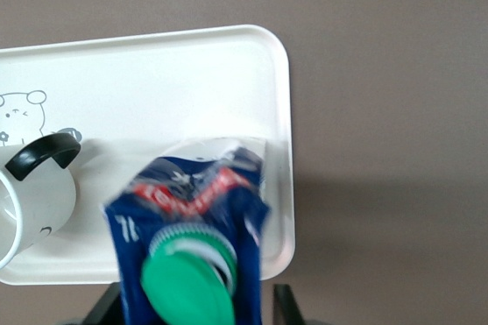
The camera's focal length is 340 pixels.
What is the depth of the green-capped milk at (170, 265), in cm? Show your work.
Real size ≈ 4.6 cm
Edges: (119, 265), (260, 266)
Size in the image = √((260 − 119)² + (266 − 265)²) = 141 px
Depth = focal length × real size / size in the image = 340 × 4.6 / 141 = 11.1 cm
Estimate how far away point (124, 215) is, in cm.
10.6
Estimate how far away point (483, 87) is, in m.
0.28
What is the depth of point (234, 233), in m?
0.11
